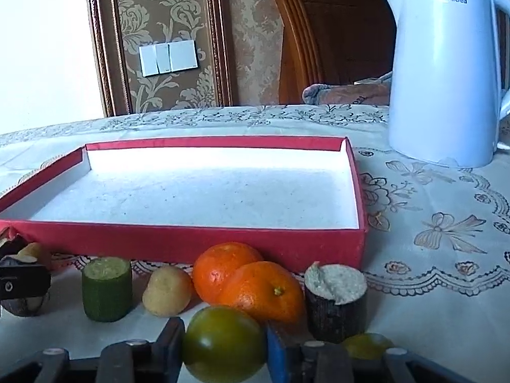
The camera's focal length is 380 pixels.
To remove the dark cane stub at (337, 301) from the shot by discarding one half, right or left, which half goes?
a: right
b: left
a: right
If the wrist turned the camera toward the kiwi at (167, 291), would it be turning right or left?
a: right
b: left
b: left
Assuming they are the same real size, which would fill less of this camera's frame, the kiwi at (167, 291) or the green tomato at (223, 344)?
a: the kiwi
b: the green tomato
a: the kiwi
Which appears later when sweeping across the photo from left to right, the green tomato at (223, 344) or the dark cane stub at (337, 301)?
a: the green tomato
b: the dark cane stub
b: the dark cane stub
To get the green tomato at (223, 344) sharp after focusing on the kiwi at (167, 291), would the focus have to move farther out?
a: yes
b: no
b: no
